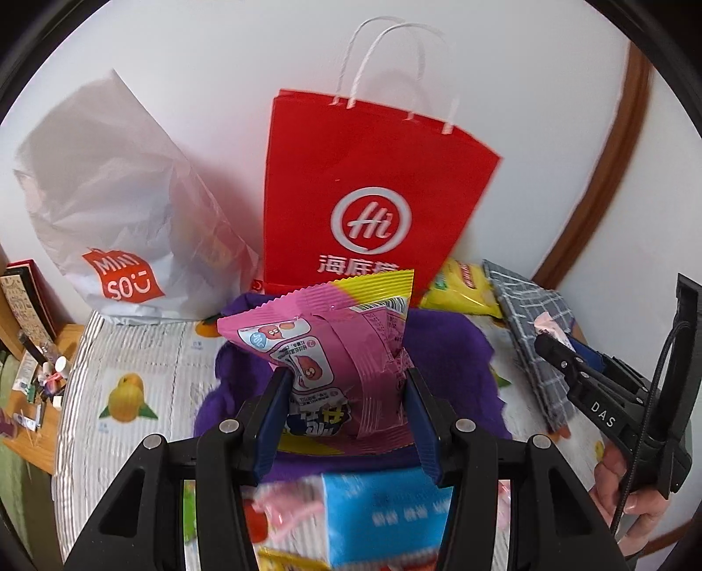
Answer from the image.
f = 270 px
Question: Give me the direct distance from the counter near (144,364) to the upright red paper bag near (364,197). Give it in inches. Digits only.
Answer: 12.7

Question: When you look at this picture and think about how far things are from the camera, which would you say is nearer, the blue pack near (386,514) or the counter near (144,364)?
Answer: blue pack

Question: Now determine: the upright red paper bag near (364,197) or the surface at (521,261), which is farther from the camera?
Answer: surface at (521,261)

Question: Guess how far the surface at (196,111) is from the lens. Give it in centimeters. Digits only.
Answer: 23.5

